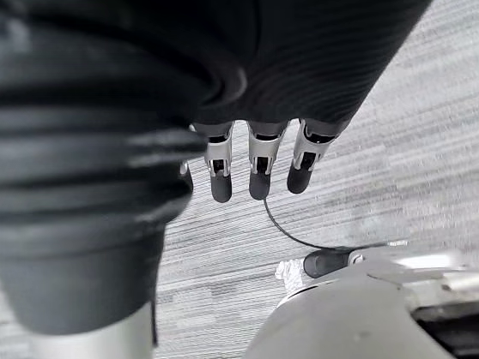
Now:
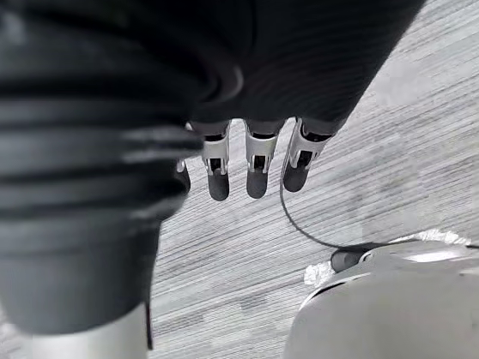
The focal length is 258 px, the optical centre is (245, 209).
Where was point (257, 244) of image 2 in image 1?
[236, 234]
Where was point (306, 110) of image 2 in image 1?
on the gripper
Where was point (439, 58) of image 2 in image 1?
[433, 78]
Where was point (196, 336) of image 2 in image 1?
[163, 315]
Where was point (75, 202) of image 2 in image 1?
on the gripper
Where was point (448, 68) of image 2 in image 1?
[440, 88]
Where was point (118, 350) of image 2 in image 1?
on the gripper
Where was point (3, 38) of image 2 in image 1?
on the gripper
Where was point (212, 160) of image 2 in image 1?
on the gripper
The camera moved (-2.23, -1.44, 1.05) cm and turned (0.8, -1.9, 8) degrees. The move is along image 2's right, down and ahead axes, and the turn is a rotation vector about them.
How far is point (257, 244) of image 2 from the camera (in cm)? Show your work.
In image 1: (236, 234)
Lens distortion: small
Corrected for the turn = (236, 234) rotated by (-0.8, 1.9, -8) degrees = (248, 238)
Shift in x = 248 - 257 = -9 px, too small to triangulate
Estimated depth ≈ 60.3 cm
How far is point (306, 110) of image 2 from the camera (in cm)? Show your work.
In image 1: it moves with the camera, so can't triangulate
Estimated depth ≈ 7.8 cm
